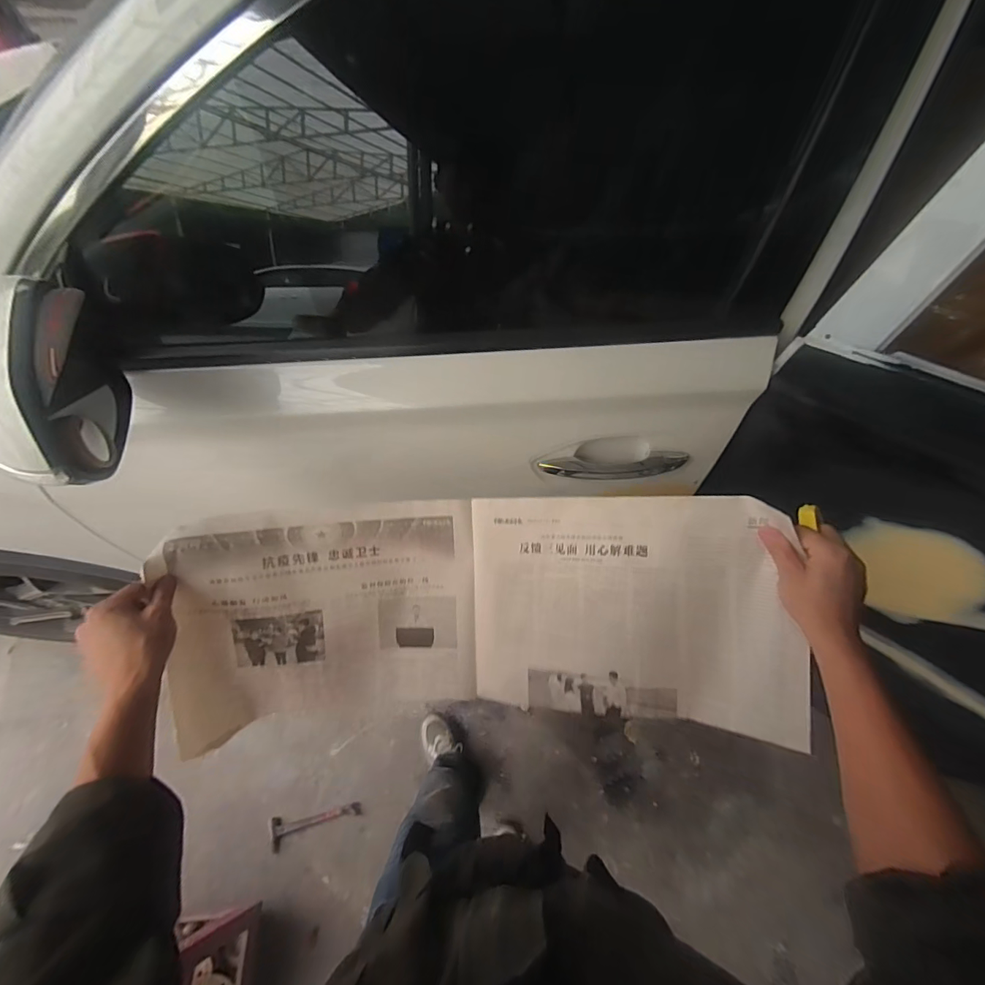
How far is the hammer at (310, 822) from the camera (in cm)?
122.8
